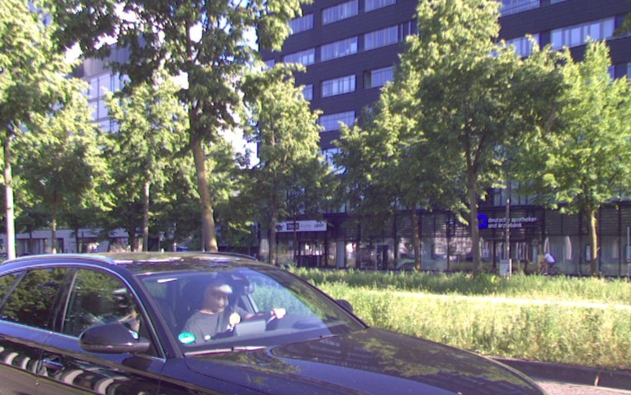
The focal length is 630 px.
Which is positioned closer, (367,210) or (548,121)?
(548,121)

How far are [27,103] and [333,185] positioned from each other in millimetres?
23270

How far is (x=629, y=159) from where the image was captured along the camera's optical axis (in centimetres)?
2704

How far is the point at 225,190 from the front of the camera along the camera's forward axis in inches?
1852

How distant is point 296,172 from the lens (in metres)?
27.8

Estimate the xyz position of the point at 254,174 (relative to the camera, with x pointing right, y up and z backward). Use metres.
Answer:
(-2.71, 0.96, -28.35)

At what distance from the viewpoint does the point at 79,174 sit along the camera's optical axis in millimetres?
40393

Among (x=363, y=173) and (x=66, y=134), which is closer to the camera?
(x=363, y=173)

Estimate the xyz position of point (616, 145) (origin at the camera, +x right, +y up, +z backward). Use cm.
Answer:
(1327, 223, -2786)

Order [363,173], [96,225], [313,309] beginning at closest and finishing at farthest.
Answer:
[313,309], [363,173], [96,225]

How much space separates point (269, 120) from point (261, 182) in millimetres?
2909

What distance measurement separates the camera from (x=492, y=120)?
67.3 ft

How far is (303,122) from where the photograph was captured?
27631 millimetres

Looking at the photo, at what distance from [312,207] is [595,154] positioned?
64.2 ft

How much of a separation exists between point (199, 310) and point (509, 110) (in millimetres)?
17298

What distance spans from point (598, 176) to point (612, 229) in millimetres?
14334

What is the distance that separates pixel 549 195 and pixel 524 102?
11.9m

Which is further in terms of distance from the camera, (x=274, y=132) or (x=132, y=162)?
(x=132, y=162)

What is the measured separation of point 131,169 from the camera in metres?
33.5

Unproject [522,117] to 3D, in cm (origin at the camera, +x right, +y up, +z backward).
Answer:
(650, 242, -1993)

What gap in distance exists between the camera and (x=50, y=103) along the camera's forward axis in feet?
61.3

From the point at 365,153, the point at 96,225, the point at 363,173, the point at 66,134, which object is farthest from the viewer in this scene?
the point at 96,225

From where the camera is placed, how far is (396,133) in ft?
110
